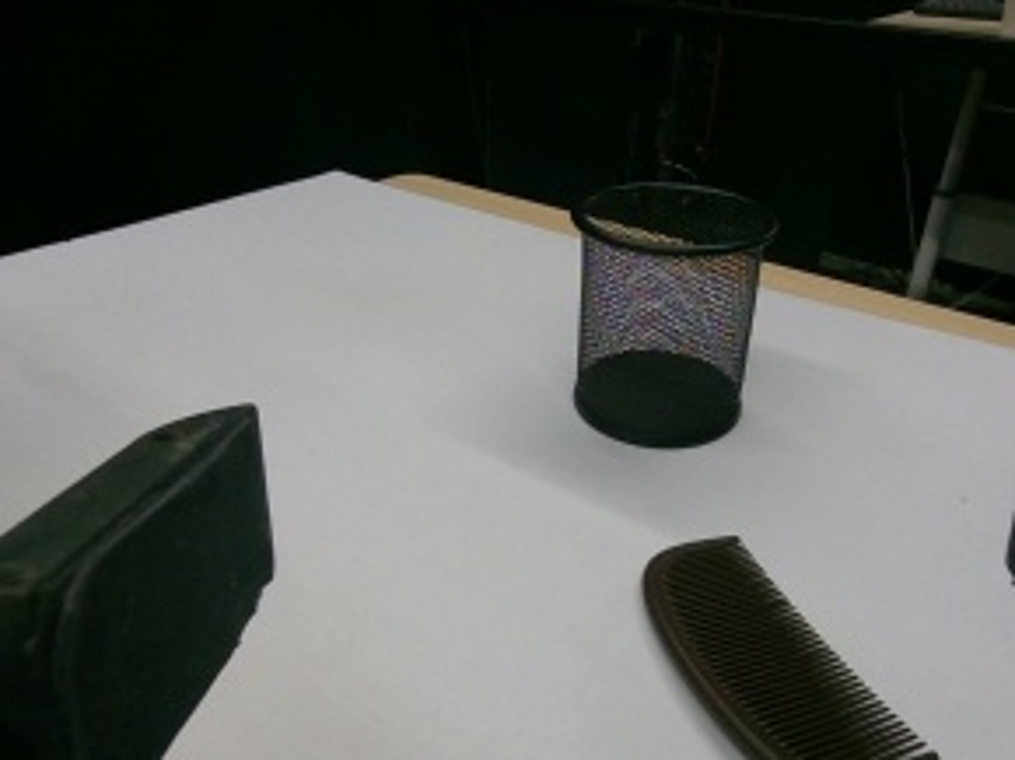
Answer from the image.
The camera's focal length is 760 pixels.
Operator: Could you work out the distance between the cup at (701, 250) and the comb at (834, 751)? Use meters. No need to be exact. Answer in JSON.
Robot: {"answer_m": 0.18}
Operator: Could a parallel gripper set to 0.1 m close around the cup at (701, 250)? Answer in JSON.
Robot: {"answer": true}
Operator: How long is the cup at (701, 250) physically? Use meters. No need to be exact. Answer in JSON.
Robot: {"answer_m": 0.13}
